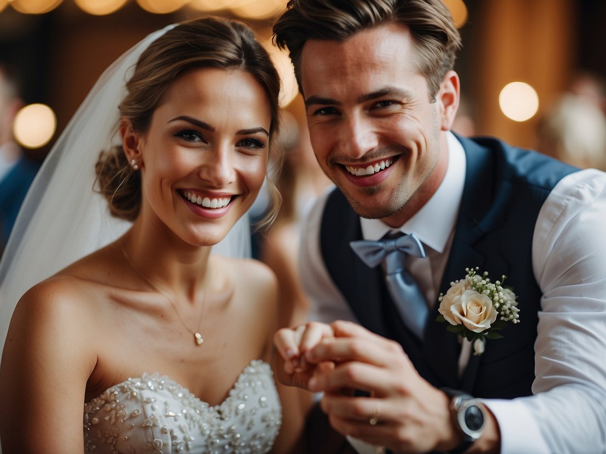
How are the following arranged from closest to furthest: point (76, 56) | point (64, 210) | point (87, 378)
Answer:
point (87, 378), point (64, 210), point (76, 56)

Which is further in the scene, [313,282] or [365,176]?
[313,282]

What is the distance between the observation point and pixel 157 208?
6.44ft

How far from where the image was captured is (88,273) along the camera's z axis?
196 centimetres

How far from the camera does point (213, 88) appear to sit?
6.18 feet

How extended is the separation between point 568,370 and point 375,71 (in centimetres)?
106

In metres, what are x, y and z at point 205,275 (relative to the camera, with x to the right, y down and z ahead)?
(-0.36, 0.18, 2.26)

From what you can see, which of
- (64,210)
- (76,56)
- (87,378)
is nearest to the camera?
(87,378)

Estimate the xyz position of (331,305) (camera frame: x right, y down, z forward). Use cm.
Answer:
(12, 33, 257)

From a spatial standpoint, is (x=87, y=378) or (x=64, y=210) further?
(x=64, y=210)

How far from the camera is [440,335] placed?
2.06 m

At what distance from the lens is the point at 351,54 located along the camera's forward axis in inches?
76.1

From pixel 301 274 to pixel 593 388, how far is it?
1.28 metres

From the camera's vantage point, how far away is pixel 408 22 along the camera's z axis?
200 cm

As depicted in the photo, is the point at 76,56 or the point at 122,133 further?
the point at 76,56

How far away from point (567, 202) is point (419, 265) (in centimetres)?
54

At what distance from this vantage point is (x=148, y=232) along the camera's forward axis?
209 cm

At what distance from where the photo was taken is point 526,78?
25.8 feet

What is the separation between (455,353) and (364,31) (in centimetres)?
110

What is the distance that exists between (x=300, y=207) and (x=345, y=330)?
2.70 meters

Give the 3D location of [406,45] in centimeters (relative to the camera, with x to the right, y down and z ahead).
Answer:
(34, -59, 199)

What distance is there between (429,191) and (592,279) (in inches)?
24.9

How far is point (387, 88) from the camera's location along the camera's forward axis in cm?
193
